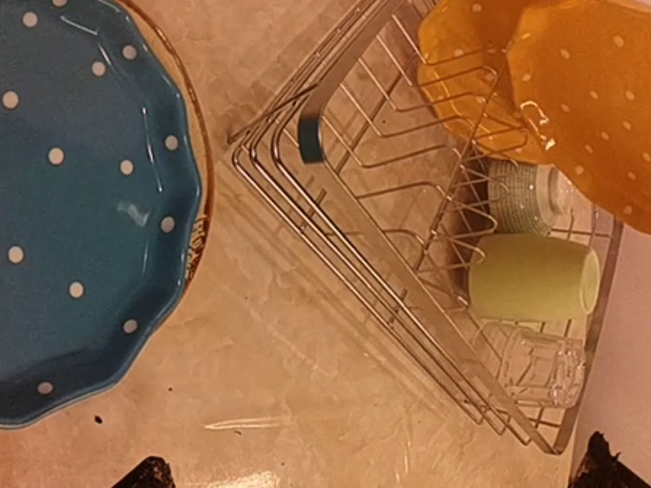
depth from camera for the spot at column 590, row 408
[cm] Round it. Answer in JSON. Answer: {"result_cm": 82}
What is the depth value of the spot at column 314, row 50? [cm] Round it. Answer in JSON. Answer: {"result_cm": 35}
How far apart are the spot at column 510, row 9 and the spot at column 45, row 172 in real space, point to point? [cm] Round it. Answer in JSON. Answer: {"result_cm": 33}
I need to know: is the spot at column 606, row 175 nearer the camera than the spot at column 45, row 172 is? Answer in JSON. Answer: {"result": false}
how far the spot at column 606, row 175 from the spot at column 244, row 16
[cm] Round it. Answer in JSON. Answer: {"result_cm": 28}
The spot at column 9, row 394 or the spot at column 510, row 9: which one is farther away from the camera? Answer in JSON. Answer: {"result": "spot at column 510, row 9"}
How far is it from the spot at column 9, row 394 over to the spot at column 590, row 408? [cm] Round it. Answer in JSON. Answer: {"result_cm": 91}
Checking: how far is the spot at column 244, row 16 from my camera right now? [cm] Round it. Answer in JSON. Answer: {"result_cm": 31}
